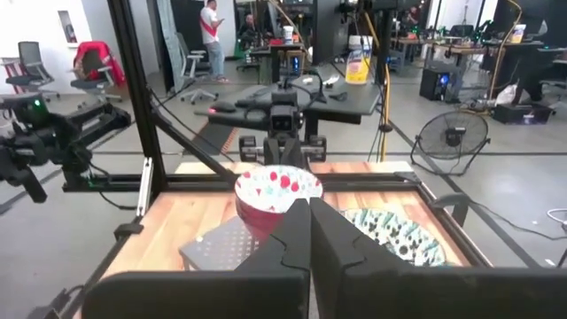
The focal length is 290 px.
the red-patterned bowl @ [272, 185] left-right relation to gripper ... left
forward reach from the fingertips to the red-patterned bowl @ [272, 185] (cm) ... 29.6
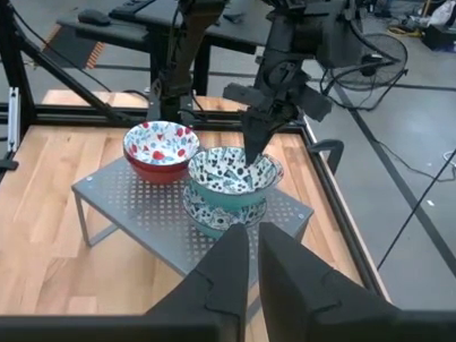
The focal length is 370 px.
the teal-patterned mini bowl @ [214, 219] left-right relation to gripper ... left
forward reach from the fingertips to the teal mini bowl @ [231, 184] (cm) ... 38.2
